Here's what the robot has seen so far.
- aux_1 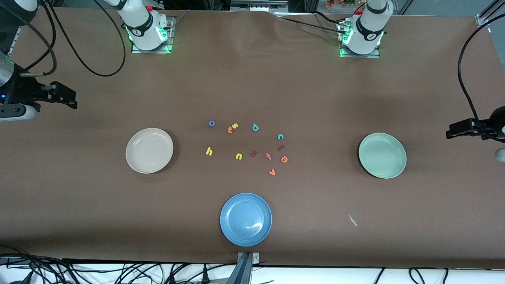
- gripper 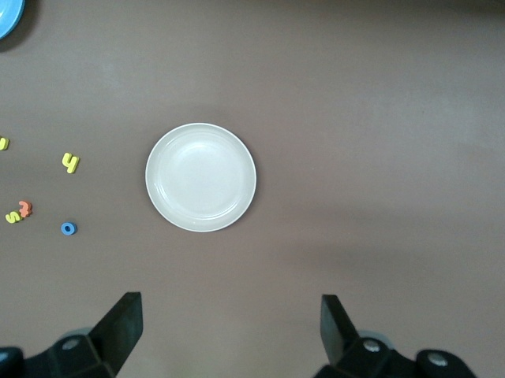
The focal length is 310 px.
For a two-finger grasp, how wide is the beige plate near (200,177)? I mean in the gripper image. 20.1 cm
